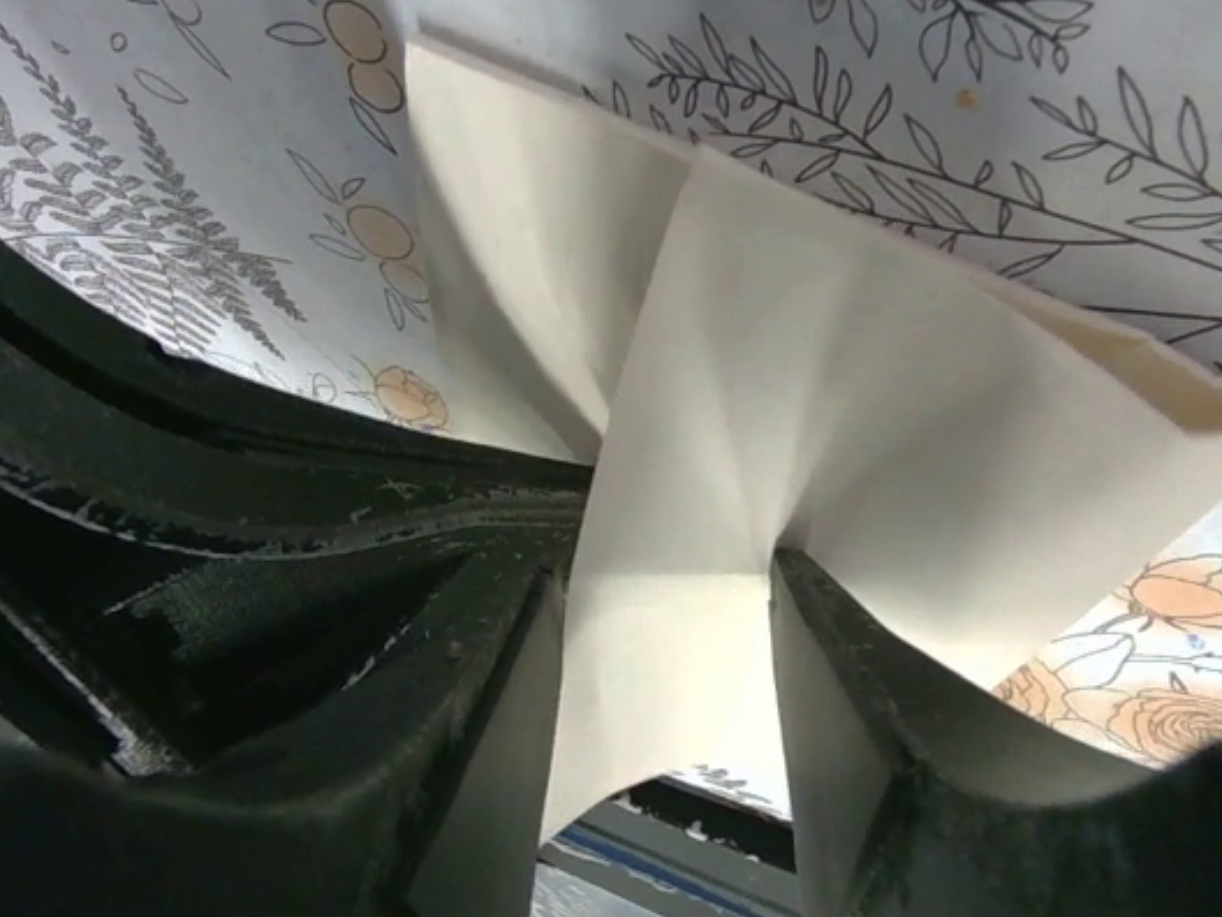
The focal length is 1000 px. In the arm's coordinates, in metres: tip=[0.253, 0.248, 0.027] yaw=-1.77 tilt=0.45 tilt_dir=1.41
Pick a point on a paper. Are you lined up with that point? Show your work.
Paper: at (862, 406)
Going straight down, the gripper lands at: (675, 553)
Gap right in the image ≈ 0.021 m
Gap up in the image ≈ 0.033 m
Image right, in the arm's axes = (cos(yaw), sin(yaw)) = (cos(-1.77), sin(-1.77)) = (-0.198, -0.980)
Image up, in the arm's axes = (-sin(yaw), cos(yaw)) = (0.980, -0.198)
Move = gap right × image right + gap up × image up = 0.021 × (-0.198, -0.980) + 0.033 × (0.980, -0.198) = (0.028, -0.027) m
Target = tip + move = (0.253, 0.248) + (0.028, -0.027) = (0.281, 0.221) m
Length of the move = √(0.028² + (-0.027)²) = 0.039 m
Lined up (within 0.02 m)? 0.039 ≥ 0.02, so no
